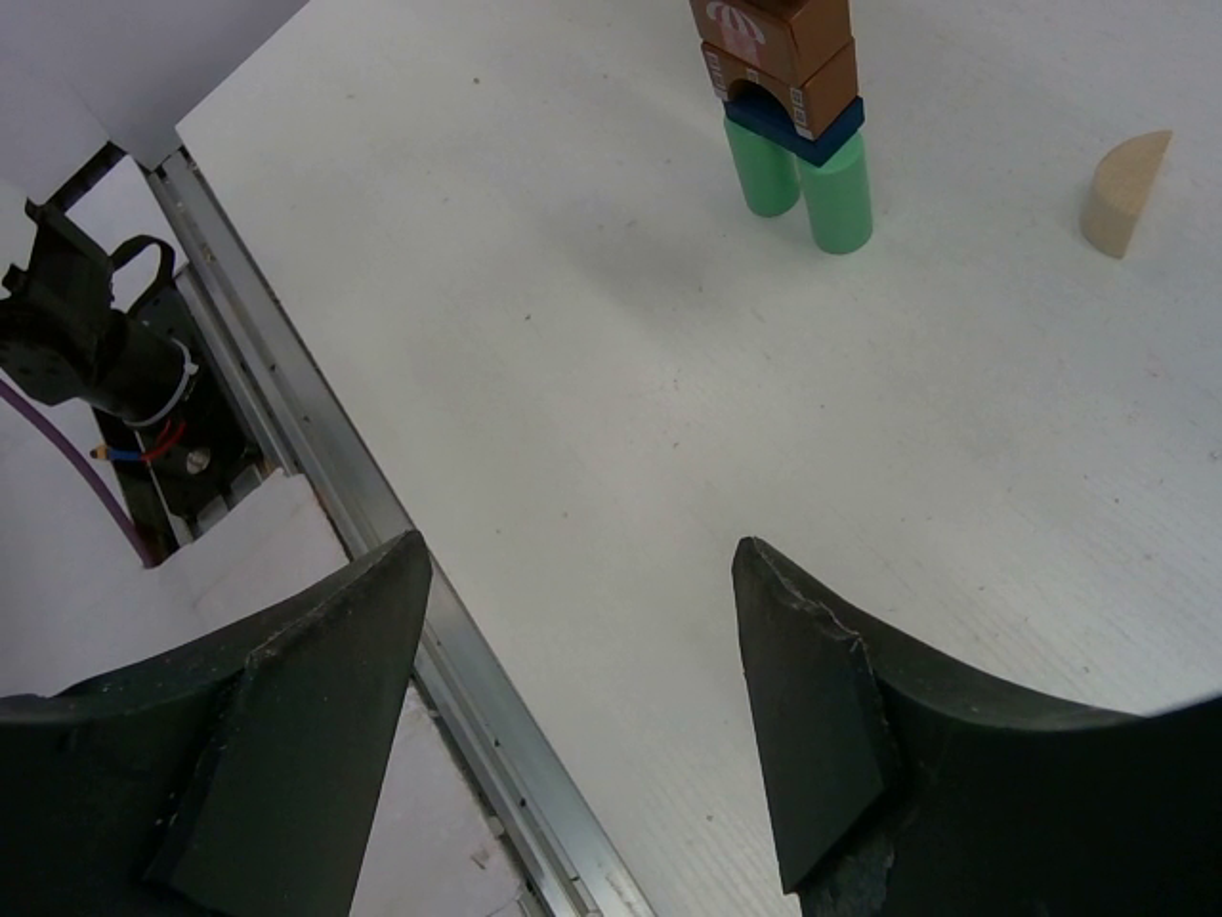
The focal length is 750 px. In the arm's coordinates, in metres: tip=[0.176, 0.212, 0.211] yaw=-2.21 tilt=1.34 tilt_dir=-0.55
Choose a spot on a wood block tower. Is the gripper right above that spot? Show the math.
Wood block tower: at (785, 96)
Where the gripper would land: (758, 693)
Gap right in the picture ≈ 0.048 m
Gap up in the picture ≈ 0.217 m
Picture right, in the arm's axes = (cos(yaw), sin(yaw)) = (cos(-2.21), sin(-2.21)) = (-0.597, -0.803)
Picture up, in the arm's axes = (-sin(yaw), cos(yaw)) = (0.803, -0.597)
Move = gap right × picture right + gap up × picture up = 0.048 × (-0.597, -0.803) + 0.217 × (0.803, -0.597) = (0.146, -0.168) m
Target = tip + move = (0.176, 0.212) + (0.146, -0.168) = (0.322, 0.044) m
Length of the move = √(0.146² + (-0.168)²) = 0.223 m
Lined up (within 0.02 m)? 0.223 ≥ 0.02, so no
